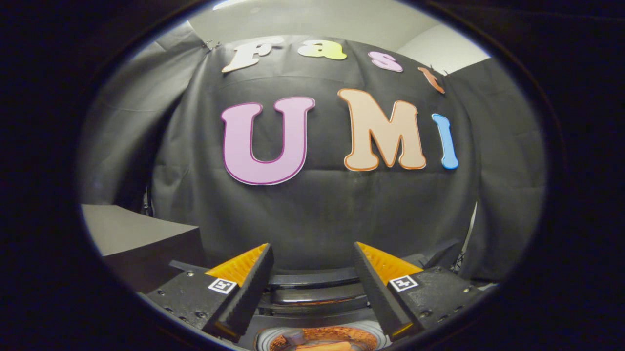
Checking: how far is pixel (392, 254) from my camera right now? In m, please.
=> 0.428 m
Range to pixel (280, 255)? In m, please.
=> 0.405 m
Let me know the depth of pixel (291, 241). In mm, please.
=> 410 mm
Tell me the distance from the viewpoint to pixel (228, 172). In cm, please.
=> 40.8 cm
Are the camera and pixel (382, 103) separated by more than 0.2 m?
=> Yes
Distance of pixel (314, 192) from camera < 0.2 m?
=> No
